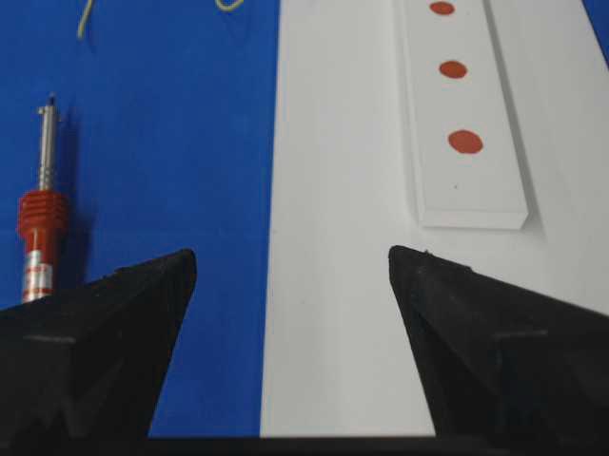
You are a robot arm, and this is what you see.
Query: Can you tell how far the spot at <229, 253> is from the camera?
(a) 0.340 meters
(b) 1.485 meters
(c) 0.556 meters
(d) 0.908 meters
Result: a
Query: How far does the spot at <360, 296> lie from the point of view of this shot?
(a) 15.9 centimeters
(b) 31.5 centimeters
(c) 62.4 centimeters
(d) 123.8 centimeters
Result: b
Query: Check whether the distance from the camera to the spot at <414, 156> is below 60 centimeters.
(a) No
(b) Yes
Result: b
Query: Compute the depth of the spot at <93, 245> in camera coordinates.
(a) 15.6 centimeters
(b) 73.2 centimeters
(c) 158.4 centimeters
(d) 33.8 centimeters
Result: d
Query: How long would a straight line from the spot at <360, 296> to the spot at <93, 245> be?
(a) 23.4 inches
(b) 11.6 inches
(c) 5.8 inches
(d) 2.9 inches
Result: c
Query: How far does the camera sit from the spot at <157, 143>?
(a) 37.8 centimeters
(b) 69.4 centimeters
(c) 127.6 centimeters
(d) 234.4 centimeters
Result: a
